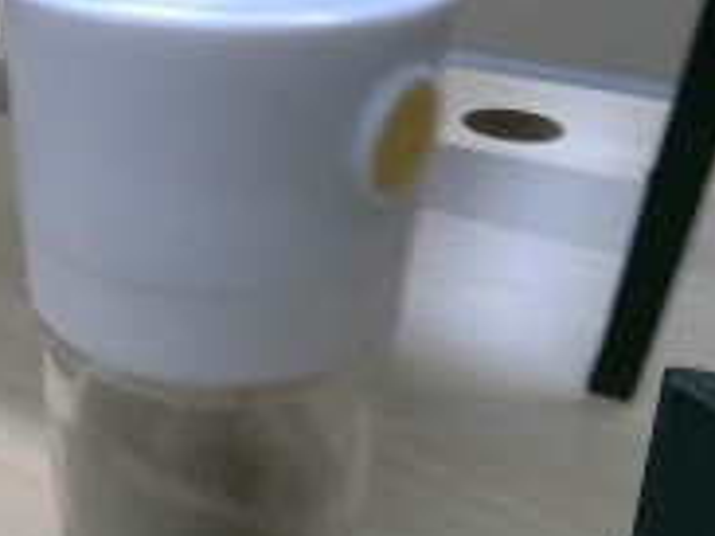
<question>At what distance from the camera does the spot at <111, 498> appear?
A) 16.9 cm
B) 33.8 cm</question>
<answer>A)</answer>
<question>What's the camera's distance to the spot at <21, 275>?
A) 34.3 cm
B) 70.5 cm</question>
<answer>A)</answer>
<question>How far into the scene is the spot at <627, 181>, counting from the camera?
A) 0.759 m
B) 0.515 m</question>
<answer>B)</answer>
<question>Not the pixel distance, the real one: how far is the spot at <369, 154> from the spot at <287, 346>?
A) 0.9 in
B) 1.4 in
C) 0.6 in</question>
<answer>B)</answer>
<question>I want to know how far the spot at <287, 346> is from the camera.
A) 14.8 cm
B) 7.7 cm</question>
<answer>A)</answer>
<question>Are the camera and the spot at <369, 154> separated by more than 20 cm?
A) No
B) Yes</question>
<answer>A)</answer>
